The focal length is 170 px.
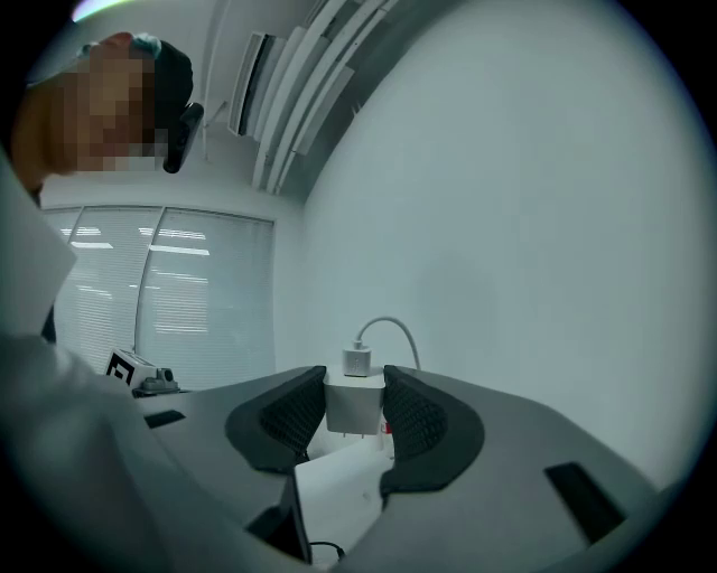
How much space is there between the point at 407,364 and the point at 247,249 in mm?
1579

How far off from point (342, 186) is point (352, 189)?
16.9cm

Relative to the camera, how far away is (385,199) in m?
0.65

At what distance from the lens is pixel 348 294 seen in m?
0.84

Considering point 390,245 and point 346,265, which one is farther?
point 346,265

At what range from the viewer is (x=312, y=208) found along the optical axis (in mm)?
1495

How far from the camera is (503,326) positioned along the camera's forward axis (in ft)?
0.98

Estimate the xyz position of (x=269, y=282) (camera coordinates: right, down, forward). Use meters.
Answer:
(-0.795, -0.020, 1.412)

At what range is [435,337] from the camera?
0.44 meters

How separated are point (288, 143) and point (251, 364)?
1877 mm

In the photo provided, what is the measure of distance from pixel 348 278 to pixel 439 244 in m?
0.50

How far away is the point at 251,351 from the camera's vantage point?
1.17m

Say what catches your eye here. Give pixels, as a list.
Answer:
- white charger (355,400)

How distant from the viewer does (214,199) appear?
128.3 centimetres

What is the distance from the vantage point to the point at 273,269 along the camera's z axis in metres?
1.45

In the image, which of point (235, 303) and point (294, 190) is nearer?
point (235, 303)

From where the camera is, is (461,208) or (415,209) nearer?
(461,208)

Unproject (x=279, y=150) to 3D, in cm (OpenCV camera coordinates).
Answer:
(-70.7, -120.8, 120.1)
